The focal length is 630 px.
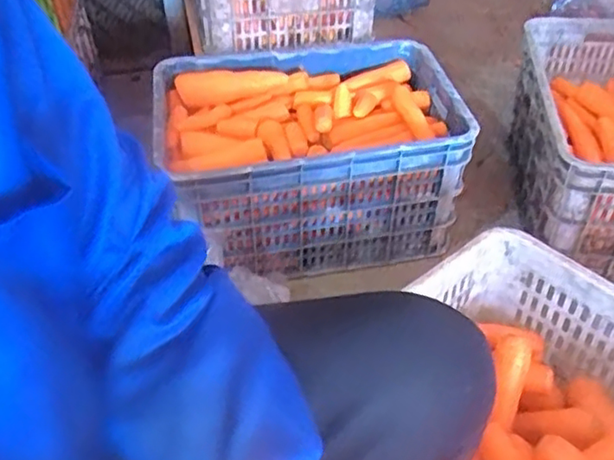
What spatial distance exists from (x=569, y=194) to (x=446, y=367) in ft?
2.279

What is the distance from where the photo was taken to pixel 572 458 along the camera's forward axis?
2.255 feet

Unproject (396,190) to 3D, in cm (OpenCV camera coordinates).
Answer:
(15.5, -6.8, 108.8)

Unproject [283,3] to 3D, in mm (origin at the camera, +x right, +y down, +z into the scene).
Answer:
(-45, -432, 1198)

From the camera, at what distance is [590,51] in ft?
4.634

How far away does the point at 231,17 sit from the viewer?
1.192 m

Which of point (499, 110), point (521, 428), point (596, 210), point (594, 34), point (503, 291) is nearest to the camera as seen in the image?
point (521, 428)

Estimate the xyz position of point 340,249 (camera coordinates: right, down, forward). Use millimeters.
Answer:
(61, 35, 1148)

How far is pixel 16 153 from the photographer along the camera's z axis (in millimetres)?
260

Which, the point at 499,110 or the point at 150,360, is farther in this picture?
the point at 499,110

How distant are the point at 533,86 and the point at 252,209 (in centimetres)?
61.9

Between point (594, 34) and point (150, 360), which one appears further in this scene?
point (594, 34)

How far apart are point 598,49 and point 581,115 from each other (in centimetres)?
25.6

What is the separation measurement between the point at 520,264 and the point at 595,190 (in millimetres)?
251

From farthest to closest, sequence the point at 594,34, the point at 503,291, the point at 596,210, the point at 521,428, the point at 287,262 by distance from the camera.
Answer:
the point at 594,34, the point at 287,262, the point at 596,210, the point at 503,291, the point at 521,428

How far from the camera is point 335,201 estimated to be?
1.079 metres

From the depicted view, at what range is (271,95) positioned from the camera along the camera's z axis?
119.5cm

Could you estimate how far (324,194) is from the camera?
1061 mm

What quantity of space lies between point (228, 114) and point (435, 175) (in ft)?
1.322

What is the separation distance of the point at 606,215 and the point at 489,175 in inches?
16.66

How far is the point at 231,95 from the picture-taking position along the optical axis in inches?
46.91

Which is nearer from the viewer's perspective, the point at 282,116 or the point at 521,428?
the point at 521,428

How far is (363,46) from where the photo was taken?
1.283 metres
